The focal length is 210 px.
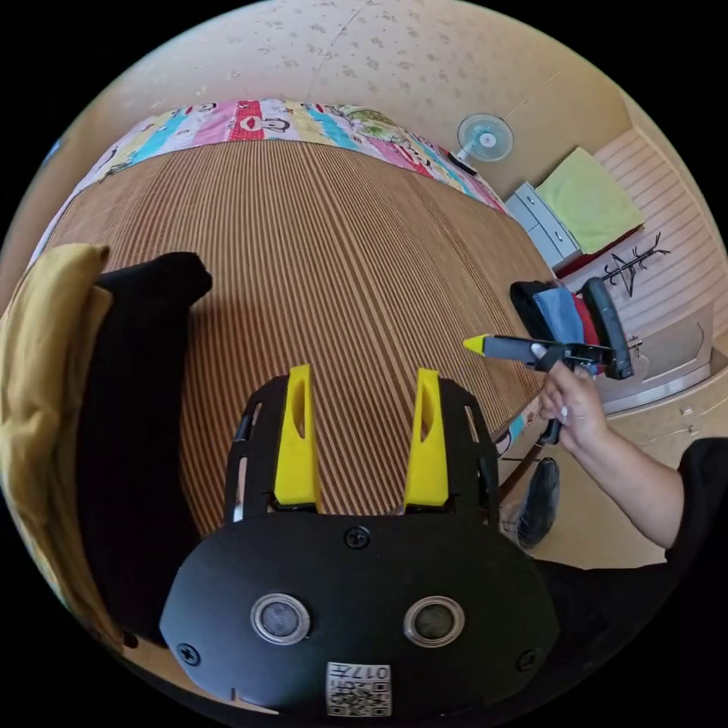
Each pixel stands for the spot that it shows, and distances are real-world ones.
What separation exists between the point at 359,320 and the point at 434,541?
0.256 meters

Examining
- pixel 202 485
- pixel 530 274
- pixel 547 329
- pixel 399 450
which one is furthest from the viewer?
pixel 530 274

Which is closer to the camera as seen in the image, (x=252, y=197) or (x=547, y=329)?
(x=252, y=197)

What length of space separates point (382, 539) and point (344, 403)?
19.2 centimetres

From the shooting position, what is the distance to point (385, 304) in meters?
0.300

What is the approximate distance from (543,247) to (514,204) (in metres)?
0.601

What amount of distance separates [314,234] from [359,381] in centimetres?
24.5

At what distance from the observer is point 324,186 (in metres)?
0.348

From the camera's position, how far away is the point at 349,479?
0.212 meters

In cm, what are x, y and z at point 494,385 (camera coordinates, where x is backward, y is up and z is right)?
(-34.3, -2.5, 22.7)

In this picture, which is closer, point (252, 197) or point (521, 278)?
point (252, 197)

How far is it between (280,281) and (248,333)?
0.265 feet

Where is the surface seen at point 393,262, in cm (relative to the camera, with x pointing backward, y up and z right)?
(-33.6, 18.5, 4.4)

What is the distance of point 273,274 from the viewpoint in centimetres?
24.6

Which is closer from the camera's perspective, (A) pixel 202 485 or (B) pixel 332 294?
(A) pixel 202 485

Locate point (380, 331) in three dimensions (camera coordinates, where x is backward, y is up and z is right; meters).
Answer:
(-0.281, 0.053, 0.017)

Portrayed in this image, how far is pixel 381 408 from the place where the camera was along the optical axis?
0.821 feet

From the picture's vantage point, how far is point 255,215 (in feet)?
0.873

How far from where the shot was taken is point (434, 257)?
393 mm

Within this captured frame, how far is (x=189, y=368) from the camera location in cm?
18.6

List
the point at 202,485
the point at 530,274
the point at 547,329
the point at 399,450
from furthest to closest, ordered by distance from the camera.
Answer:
the point at 530,274, the point at 547,329, the point at 399,450, the point at 202,485

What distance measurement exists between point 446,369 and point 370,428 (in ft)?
0.492

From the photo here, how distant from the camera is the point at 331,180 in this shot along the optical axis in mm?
364
